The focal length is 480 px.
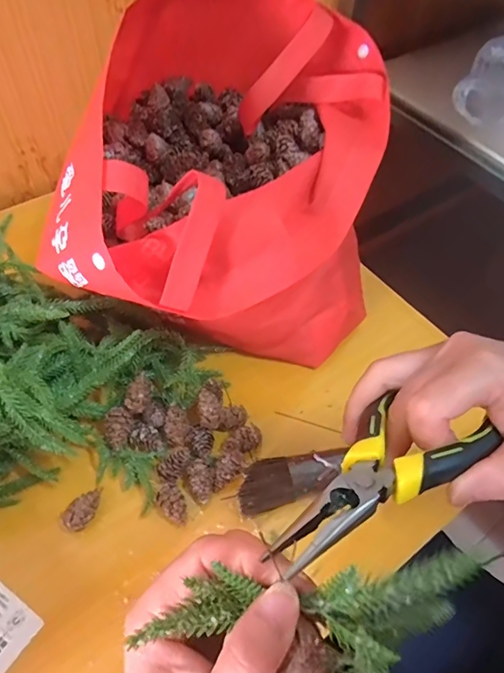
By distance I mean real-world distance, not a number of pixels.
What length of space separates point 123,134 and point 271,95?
153 mm

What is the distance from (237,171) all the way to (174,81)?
133mm

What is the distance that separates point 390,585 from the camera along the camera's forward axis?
5.84 inches

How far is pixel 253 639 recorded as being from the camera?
0.148 m

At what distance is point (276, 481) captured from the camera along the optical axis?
0.385 m

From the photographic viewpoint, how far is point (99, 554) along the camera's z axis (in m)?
0.369

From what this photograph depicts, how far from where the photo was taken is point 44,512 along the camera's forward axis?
0.388 metres

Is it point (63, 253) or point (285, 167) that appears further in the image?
point (285, 167)

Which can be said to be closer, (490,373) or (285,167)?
(490,373)

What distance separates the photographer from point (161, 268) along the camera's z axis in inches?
15.09

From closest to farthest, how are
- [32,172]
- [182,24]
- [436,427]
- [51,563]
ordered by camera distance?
[436,427], [51,563], [182,24], [32,172]

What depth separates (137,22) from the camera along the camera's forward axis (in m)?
0.428

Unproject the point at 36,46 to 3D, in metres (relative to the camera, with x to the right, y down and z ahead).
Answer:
(-0.229, -0.306, 0.534)

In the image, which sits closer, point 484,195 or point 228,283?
point 228,283

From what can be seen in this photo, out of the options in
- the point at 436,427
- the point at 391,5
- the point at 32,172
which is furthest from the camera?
the point at 391,5

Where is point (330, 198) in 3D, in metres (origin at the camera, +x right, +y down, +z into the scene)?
(0.068, -0.118, 0.422)

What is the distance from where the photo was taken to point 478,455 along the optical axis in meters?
0.212

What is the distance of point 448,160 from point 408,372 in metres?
0.538

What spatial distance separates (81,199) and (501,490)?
0.332 m

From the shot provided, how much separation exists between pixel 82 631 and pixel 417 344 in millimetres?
417

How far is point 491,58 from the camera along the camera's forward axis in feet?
2.023

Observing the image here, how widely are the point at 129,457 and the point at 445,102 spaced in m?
0.617

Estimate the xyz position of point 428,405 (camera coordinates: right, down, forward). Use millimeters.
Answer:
(79, 31, 209)
